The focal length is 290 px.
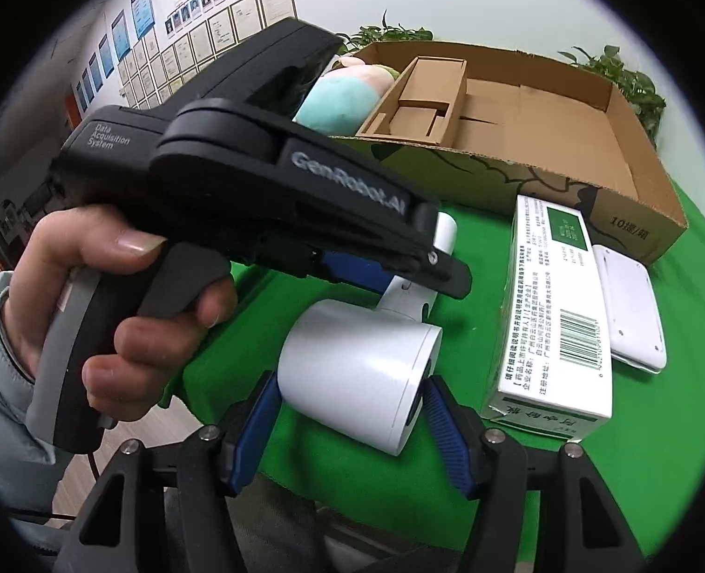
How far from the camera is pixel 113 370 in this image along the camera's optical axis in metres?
0.071

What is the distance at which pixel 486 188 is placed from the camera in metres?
0.224

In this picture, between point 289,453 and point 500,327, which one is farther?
point 500,327

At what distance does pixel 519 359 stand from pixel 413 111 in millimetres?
319

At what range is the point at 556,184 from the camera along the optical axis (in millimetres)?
178

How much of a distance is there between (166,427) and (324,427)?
3.576ft

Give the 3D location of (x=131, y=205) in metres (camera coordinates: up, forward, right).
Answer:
(0.024, 0.061, -0.063)

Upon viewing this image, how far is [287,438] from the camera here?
14.0 centimetres

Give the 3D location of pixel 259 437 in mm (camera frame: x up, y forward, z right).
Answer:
(-53, 87, -33)

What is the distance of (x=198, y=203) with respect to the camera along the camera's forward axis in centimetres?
6.8

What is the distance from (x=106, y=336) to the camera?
0.073m

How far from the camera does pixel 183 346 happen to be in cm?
8.9

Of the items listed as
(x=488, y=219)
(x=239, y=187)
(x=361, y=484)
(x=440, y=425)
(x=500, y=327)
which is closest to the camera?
(x=239, y=187)

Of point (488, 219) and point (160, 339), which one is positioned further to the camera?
point (488, 219)

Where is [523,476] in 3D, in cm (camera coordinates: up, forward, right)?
(-5.0, 5.3, 4.6)

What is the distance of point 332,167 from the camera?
0.223 feet

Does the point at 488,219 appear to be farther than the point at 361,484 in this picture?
Yes

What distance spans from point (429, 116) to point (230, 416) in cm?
35.3

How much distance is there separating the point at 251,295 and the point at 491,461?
199 millimetres

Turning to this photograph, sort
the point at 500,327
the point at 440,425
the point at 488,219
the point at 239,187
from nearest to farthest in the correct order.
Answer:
the point at 239,187 < the point at 440,425 < the point at 500,327 < the point at 488,219

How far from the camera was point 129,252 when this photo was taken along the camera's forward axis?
0.202 feet

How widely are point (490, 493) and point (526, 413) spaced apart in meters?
0.072

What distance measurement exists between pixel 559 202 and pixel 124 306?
11.49 inches
